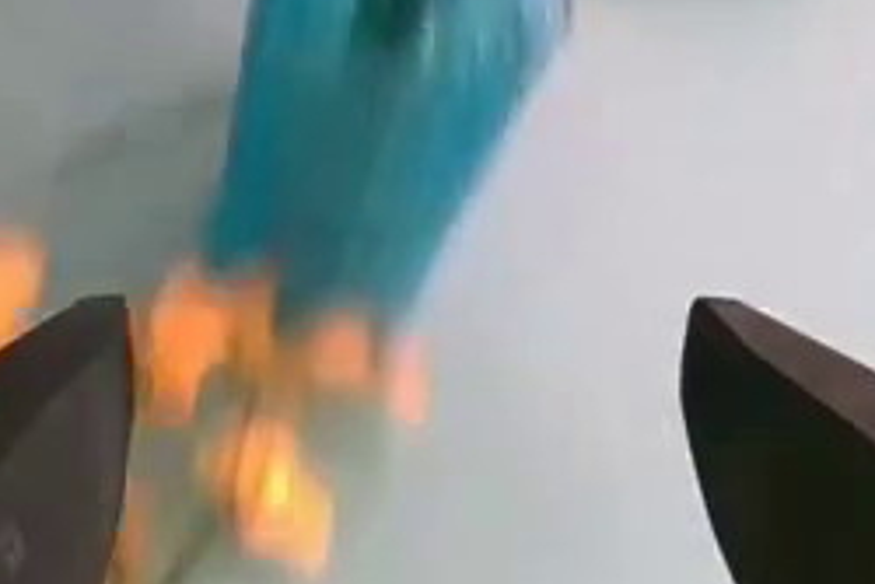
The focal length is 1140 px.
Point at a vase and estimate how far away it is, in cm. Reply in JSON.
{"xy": [407, 8], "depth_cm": 19.1}
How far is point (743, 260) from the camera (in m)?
0.306
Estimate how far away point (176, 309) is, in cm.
24.9
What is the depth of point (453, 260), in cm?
29.3
